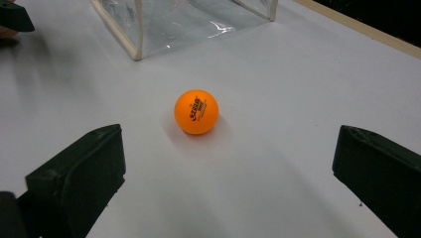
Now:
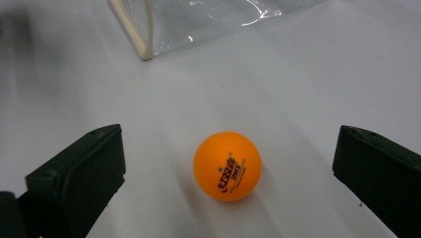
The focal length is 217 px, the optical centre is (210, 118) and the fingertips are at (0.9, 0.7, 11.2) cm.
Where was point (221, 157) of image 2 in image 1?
[191, 99]
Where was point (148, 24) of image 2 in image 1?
[139, 37]
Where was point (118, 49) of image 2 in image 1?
[115, 53]
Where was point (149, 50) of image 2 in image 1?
[139, 53]
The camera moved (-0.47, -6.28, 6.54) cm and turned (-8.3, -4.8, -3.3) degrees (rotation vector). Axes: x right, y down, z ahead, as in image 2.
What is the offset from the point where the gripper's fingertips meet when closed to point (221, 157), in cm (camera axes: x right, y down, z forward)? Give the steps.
Same point in image 1: (191, 99)
Lens distortion: small
Corrected for the turn = (191, 99) rotated by (8.3, 4.8, 3.3) degrees = (211, 66)
Shift in y = 66 - 157 = -91 px
Pixels from centre = 66 - 118 = -52 px
Depth = (focal length × move down - pixels from centre × move ahead) / shift = (217 × (-6.28) - (-52) × 6.54) / (-91) = (-1362.76 - (-340.08)) / (-91) = -1022.68 / (-91) = 11.2 cm
Right of the camera = (x - centre x) × depth / focal length = (221 - 210) × 11.2 / 217 = 0.6 cm
Down from the camera = (y - centre y) × depth / focal length = (157 - 118) × 11.2 / 217 = 2.0 cm
Offset = (right, down, depth) - fingertips = (0.6, 2.0, 11.2) - (0.9, 0.7, 11.2) = (-0.3, 1.3, 0.0) cm
Between the fingers? maybe
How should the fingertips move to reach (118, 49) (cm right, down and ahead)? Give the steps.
Same point in image 1: (115, 53)
Lens distortion: small
Corrected for the turn = (115, 53) rotated by (8.3, 4.8, 3.3) degrees = (136, 15)
Shift in y = 15 - 49 = -34 px
Pixels from centre = 15 - 118 = -103 px
Depth = (focal length × move down - pixels from centre × move ahead) / shift = (217 × (-6.28) - (-103) × 6.54) / (-34) = (-1362.76 - (-673.62)) / (-34) = -689.14 / (-34) = 20.3 cm
Right of the camera = (x - centre x) × depth / focal length = (118 - 210) × 20.3 / 217 = -8.6 cm
Down from the camera = (y - centre y) × depth / focal length = (49 - 118) × 20.3 / 217 = -6.5 cm
Offset = (right, down, depth) - fingertips = (-8.6, -6.5, 20.3) - (0.9, 0.7, 11.2) = (-9.5, -7.2, 9.1) cm
Between the fingers? no
